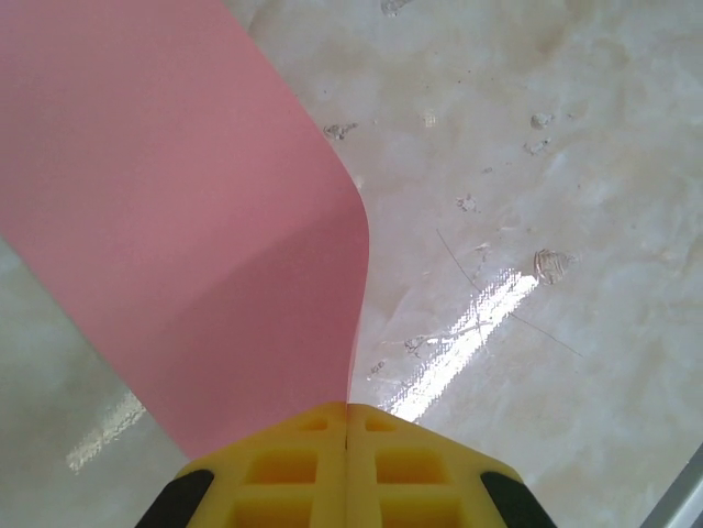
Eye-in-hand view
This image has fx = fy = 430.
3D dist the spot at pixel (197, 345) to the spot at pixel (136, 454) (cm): 4.0
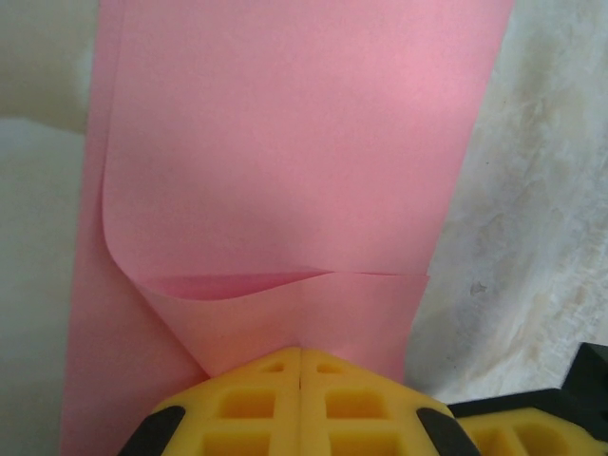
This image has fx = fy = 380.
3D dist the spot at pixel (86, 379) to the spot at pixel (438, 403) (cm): 6.1
